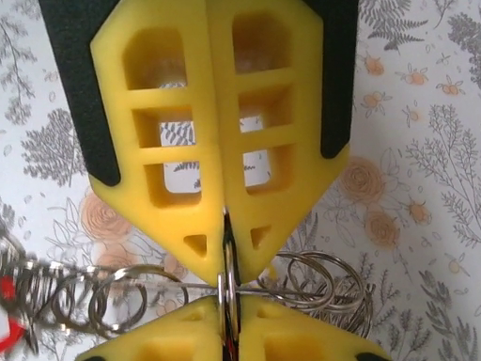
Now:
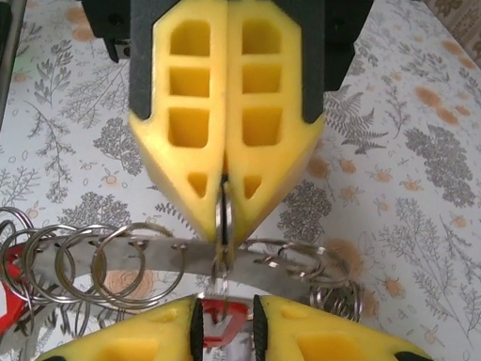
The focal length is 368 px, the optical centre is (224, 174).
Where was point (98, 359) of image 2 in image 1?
on the gripper
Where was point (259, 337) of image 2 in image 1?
on the gripper
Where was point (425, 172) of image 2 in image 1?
[469, 71]
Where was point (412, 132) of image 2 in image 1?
[459, 18]
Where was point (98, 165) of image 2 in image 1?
hidden
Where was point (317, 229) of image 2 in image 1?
hidden
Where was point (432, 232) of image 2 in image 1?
[470, 146]
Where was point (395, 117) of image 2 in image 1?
[438, 0]
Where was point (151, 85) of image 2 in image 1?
moved
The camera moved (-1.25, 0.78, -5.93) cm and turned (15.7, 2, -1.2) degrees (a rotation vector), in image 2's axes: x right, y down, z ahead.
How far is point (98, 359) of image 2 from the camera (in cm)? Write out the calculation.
Match in image 1: it moves with the camera, so can't triangulate
Depth ≈ 6.3 cm
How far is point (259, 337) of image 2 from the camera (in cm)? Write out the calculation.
Match in image 1: it moves with the camera, so can't triangulate
Depth ≈ 8.3 cm
